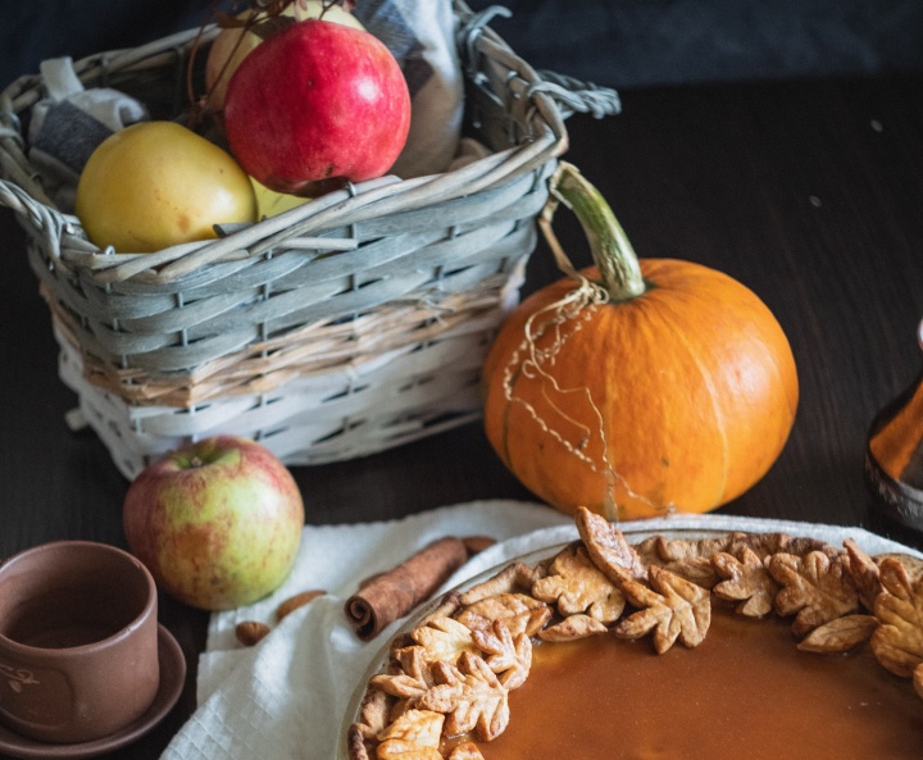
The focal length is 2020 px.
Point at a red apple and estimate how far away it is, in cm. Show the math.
Location: (317, 108)
Endpoints: (226, 132), (405, 83)
Size in pixels = √((405 − 226)² + (132 − 83)²) = 186 px
Physical size ≈ 7.7 cm
Depth = focal length × physical size / size in pixels = 2020 × 7.7 / 186 = 83.6 cm
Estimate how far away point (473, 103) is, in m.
0.969
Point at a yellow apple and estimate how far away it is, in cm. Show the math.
Location: (160, 189)
Endpoints: (77, 194), (251, 185)
Size in pixels = √((251 − 77)² + (194 − 185)²) = 174 px
Physical size ≈ 7.2 cm
Depth = focal length × physical size / size in pixels = 2020 × 7.2 / 174 = 83.6 cm
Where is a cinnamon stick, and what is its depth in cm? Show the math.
Location: (404, 586)
Endpoints: (353, 623), (464, 542)
Size in pixels = √((464 − 353)² + (623 − 542)²) = 137 px
Physical size ≈ 5.8 cm
Depth = focal length × physical size / size in pixels = 2020 × 5.8 / 137 = 85.5 cm
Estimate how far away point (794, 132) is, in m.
1.187
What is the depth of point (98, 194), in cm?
83.7
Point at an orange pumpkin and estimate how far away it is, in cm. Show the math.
Location: (637, 380)
Endpoints: (507, 321), (781, 446)
Size in pixels = √((781 − 507)² + (446 − 321)²) = 301 px
Physical size ≈ 13.0 cm
Depth = focal length × physical size / size in pixels = 2020 × 13.0 / 301 = 87.2 cm
